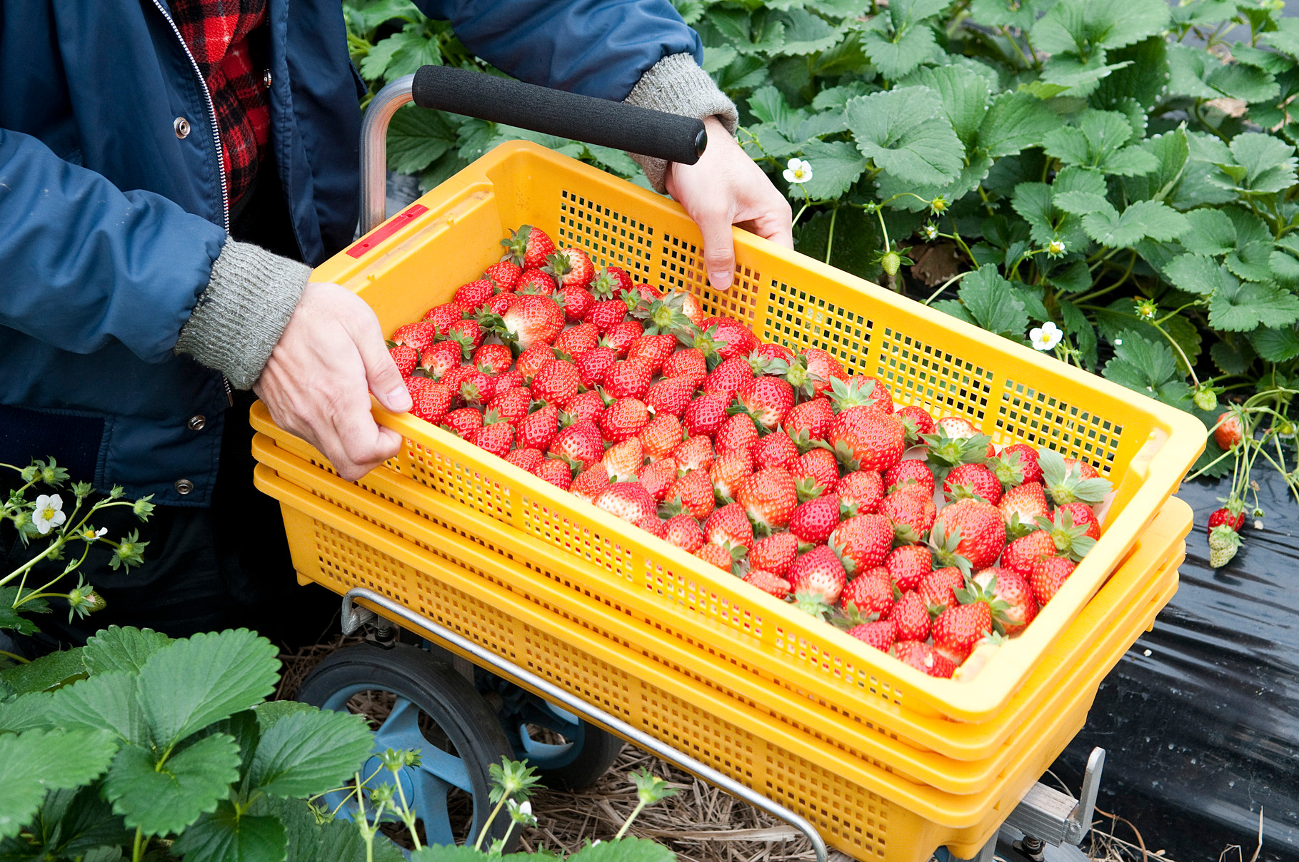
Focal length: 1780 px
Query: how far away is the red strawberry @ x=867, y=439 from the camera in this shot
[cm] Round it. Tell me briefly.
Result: 112 centimetres or so.
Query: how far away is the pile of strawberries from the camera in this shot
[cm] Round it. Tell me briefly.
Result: 113 centimetres or so.
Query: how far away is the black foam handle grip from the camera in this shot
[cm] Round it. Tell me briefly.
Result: 111 centimetres or so.
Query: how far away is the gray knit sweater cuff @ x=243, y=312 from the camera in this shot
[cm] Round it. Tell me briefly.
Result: 102 centimetres or so.
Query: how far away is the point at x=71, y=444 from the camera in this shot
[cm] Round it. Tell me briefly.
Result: 116 centimetres or so.
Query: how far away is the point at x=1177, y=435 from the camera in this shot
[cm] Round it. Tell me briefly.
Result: 104 centimetres or so.
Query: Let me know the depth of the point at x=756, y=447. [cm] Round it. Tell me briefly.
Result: Roughly 113 centimetres.
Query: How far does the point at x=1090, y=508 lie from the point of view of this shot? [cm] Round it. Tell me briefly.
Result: 109 centimetres from the camera.
